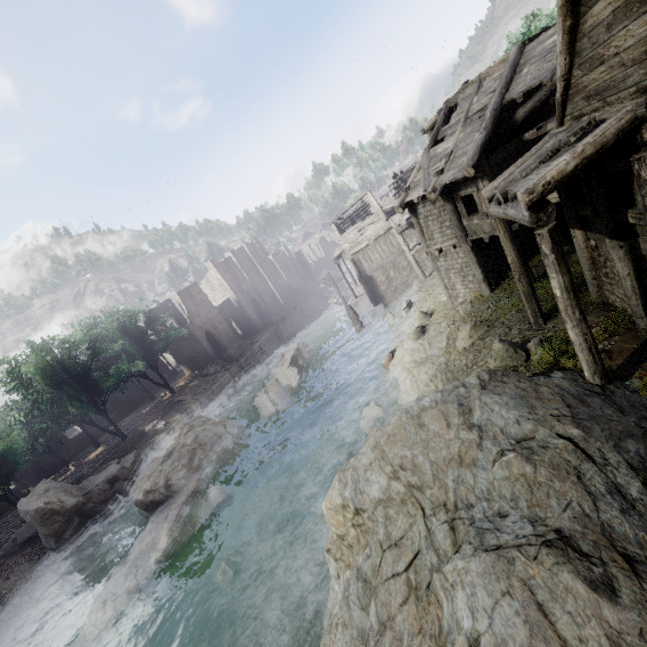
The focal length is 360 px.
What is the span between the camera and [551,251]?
7.50m

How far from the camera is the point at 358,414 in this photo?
62.3 feet

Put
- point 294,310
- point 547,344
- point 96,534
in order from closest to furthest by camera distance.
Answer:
point 547,344 → point 96,534 → point 294,310

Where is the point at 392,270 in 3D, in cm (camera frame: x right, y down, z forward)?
(657, -497, 3453)

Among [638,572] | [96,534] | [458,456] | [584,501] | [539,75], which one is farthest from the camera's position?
[96,534]

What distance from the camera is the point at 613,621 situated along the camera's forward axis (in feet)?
12.7

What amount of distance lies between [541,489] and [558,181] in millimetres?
5744

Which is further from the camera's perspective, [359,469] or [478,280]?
[478,280]

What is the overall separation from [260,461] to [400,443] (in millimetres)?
15022

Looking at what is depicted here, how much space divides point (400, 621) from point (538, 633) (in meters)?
2.37

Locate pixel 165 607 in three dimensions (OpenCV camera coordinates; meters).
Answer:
(-6.39, 11.55, 14.65)

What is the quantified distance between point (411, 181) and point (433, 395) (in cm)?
1338

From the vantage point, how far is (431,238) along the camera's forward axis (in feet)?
62.6

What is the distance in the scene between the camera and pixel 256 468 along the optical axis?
21.1 m

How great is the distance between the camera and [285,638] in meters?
10.4

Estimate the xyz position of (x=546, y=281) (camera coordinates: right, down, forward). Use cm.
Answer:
(962, -177, 1545)

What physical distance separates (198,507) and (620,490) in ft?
59.7

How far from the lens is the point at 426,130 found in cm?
2173

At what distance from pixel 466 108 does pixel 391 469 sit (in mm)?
16781

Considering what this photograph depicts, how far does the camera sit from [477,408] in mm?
8049

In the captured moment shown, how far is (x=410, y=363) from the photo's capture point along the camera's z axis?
57.6 feet

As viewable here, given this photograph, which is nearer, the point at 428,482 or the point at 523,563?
the point at 523,563

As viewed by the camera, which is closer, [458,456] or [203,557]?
[458,456]
